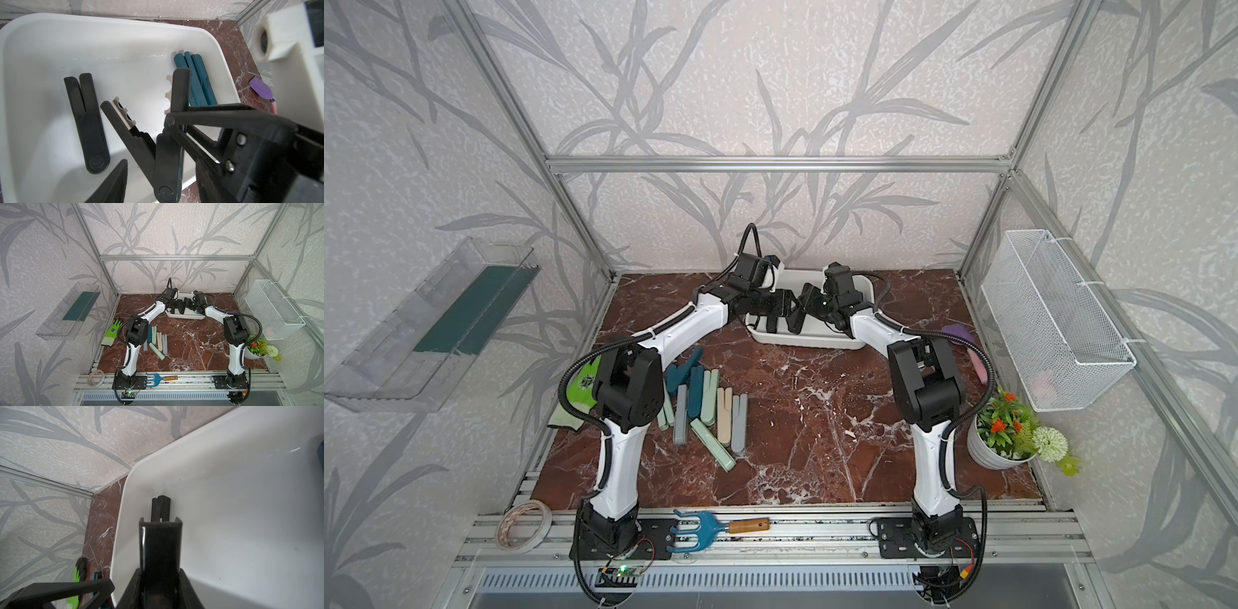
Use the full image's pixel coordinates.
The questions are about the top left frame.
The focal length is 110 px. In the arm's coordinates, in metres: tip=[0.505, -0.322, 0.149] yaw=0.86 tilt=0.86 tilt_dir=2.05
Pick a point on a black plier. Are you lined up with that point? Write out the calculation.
Black plier: at (168, 158)
Where the gripper would land if it went straight down: (154, 161)
Gap right in the picture ~ 0.012 m
Gap up in the picture ~ 0.003 m
Picture right, in the arm's axes = (cos(yaw), sin(yaw)) = (cos(0.86), sin(0.86)) = (0.652, 0.758)
Picture up, in the arm's axes = (-sin(yaw), cos(yaw)) = (-0.758, 0.652)
Move = gap right * picture right + gap up * picture up = 0.012 * (0.652, 0.758) + 0.003 * (-0.758, 0.652) = (0.006, 0.011) m
Target = tip + move = (0.505, -0.322) + (0.006, 0.011) = (0.511, -0.311) m
Length of the move = sqrt(0.006**2 + 0.011**2) = 0.013 m
Lined up (within 0.02 m)? 0.013 < 0.02, so yes
